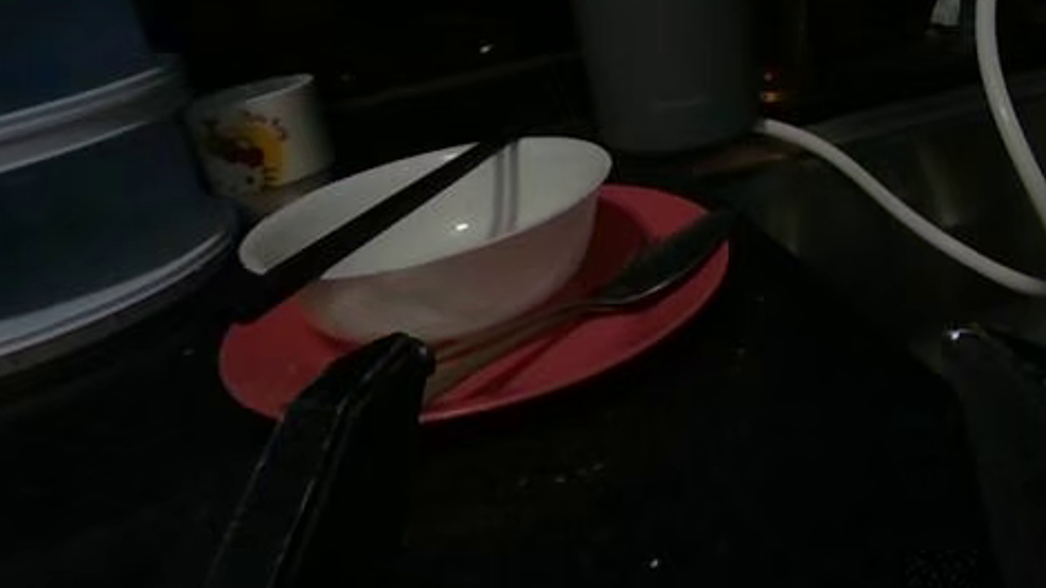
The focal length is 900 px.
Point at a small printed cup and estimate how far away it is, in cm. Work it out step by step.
Location: (258, 132)
Opposite edges: (203, 163), (325, 129)
Size in the image = √((325 - 203)² + (163 - 129)²) = 127 px
Physical size ≈ 7.7 cm
Depth = focal length · physical size / size in the image = 900 · 7.7 / 127 = 54.6 cm
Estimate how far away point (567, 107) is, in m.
0.67
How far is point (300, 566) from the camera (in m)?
0.07
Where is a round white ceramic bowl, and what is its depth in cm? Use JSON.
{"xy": [496, 242], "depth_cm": 31.8}
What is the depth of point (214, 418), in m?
0.34
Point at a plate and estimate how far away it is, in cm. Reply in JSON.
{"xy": [269, 362], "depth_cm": 35.2}
